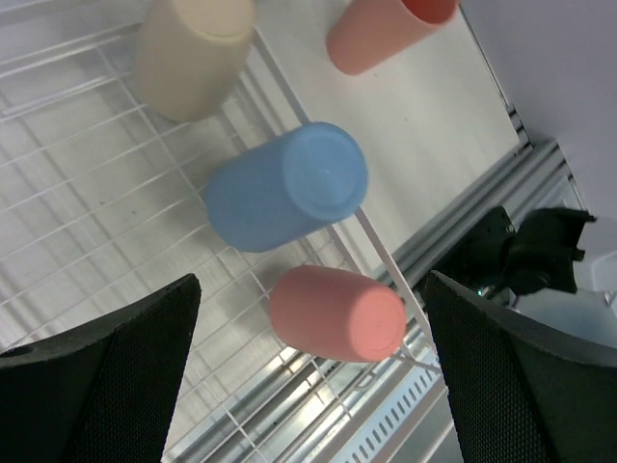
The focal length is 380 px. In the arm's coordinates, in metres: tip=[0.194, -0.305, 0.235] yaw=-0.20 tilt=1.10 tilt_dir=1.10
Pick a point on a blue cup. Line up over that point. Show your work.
Blue cup: pixel (294, 185)
Going straight down, the gripper lands at: (197, 285)
Offset right in the image ≈ 0.018 m
Offset up in the image ≈ 0.054 m
Image right, in the arm's axes = (cos(yaw), sin(yaw)) = (cos(-0.20), sin(-0.20)) = (0.980, -0.199)
Image up, in the arm's axes = (-sin(yaw), cos(yaw)) = (0.199, 0.980)
Move = offset right · image right + offset up · image up = 0.018 · (0.980, -0.199) + 0.054 · (0.199, 0.980) = (0.028, 0.049) m
New position = tip + move = (0.194, -0.305) + (0.028, 0.049) = (0.222, -0.256) m
Distance to move = √(0.028² + 0.049²) = 0.056 m
Lined up already (within 0.02 m)? 0.056 ≥ 0.02, so no
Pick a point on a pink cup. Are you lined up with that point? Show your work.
Pink cup: pixel (333, 313)
Going straight down, the gripper lands at: (197, 285)
Offset right in the image ≈ 0.068 m
Offset up in the image ≈ -0.020 m
Image right, in the arm's axes = (cos(yaw), sin(yaw)) = (cos(-0.20), sin(-0.20)) = (0.980, -0.199)
Image up, in the arm's axes = (-sin(yaw), cos(yaw)) = (0.199, 0.980)
Move = offset right · image right + offset up · image up = 0.068 · (0.980, -0.199) + (-0.020) · (0.199, 0.980) = (0.063, -0.033) m
New position = tip + move = (0.194, -0.305) + (0.063, -0.033) = (0.257, -0.338) m
Distance to move = √(0.063² + (-0.033)²) = 0.071 m
Lined up (within 0.02 m)? 0.071 ≥ 0.02, so no
